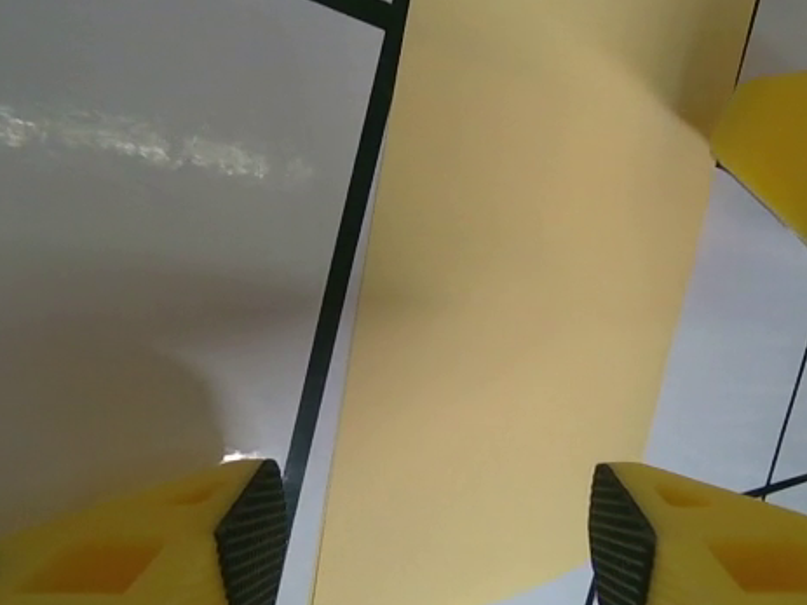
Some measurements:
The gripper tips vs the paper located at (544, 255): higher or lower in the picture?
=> Lower.
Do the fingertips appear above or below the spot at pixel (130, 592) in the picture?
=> Above.
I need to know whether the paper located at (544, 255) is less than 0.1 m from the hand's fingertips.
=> Yep.
